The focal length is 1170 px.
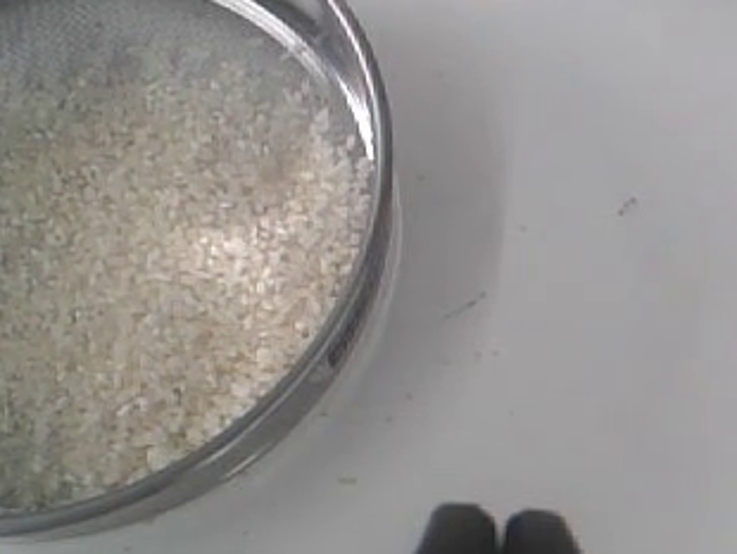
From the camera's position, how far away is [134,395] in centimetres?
36.7

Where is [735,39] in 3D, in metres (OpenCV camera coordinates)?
(0.125, -0.081, 0.392)

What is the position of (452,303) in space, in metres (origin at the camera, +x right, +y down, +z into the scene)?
(0.027, 0.008, 0.369)

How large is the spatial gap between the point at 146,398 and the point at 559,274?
0.436 ft

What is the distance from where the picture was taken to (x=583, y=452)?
346 mm

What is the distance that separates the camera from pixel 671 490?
33.8 cm

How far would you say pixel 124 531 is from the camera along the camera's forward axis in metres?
0.356

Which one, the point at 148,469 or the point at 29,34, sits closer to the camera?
the point at 148,469

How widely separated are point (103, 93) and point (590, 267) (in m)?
0.174

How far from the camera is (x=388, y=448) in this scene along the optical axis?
1.161 feet

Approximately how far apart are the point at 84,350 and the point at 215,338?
0.040 meters

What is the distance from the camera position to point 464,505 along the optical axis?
0.338 meters

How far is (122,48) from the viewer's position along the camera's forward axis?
0.416 metres

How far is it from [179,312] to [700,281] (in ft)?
0.538

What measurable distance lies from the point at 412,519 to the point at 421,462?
0.68 inches

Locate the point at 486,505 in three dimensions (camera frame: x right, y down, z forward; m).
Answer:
(0.035, 0.068, 0.344)

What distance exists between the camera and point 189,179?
394mm

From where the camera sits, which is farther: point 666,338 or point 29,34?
point 29,34

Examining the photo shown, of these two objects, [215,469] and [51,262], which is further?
[51,262]

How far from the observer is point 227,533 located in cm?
35.1

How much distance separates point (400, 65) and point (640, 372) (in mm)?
134
